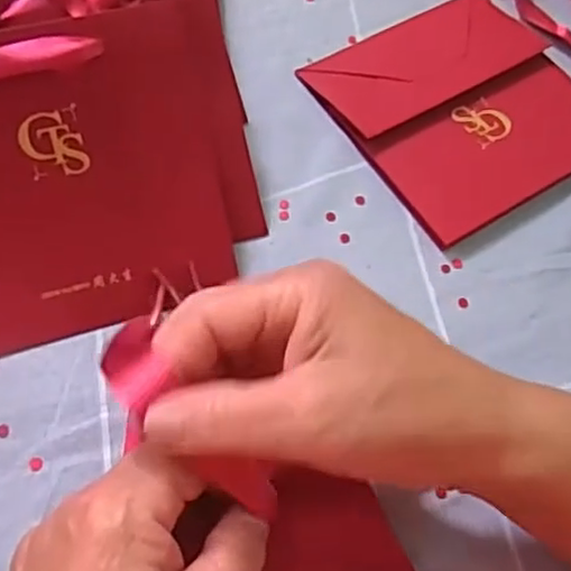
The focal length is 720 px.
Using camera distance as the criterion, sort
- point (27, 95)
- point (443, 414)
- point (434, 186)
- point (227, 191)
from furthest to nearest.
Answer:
1. point (434, 186)
2. point (227, 191)
3. point (27, 95)
4. point (443, 414)

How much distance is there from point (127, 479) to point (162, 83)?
172mm

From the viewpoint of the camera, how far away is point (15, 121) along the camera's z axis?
306 millimetres

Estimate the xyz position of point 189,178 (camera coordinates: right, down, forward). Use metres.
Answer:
(-0.045, -0.050, 0.332)

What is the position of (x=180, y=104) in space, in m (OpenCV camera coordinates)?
(-0.048, -0.083, 0.322)

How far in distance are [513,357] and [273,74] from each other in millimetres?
206

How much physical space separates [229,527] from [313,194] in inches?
7.23

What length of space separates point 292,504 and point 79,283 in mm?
137

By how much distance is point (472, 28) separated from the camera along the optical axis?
43.5 centimetres

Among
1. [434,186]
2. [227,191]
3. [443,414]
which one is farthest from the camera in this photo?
[434,186]

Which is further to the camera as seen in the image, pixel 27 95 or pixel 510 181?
pixel 510 181

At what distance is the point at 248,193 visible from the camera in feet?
1.172

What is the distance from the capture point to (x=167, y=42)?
0.315 metres

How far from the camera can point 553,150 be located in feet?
1.313

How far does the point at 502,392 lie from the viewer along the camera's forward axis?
24.4cm

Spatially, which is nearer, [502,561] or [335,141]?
[502,561]

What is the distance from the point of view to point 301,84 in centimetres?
41.1

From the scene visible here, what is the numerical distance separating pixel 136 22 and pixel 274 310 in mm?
157

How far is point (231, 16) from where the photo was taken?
426 millimetres

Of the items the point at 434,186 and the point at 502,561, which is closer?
the point at 502,561

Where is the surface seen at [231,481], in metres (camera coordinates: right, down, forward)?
(-0.019, 0.070, 0.264)

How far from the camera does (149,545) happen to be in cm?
23.4
